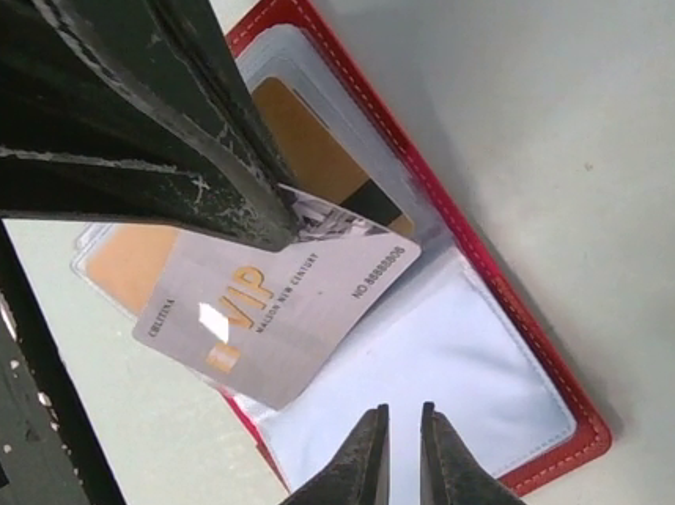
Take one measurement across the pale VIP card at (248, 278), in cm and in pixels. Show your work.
Physical size ≈ 5.4 cm
Edge pixels: (175, 242), (350, 329)
Size in the image = √((350 − 175)² + (329 − 242)²) = 195 px
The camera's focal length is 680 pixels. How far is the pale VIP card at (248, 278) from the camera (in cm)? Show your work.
Depth = focal length × physical size ÷ size in the image = 680 × 5.4 ÷ 195 = 18.8 cm
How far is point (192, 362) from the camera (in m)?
0.213
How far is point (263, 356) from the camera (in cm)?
20.9
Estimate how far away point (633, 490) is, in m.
0.195
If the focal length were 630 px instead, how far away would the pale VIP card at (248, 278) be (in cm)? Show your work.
Depth = focal length × physical size ÷ size in the image = 630 × 5.4 ÷ 195 = 17.4 cm
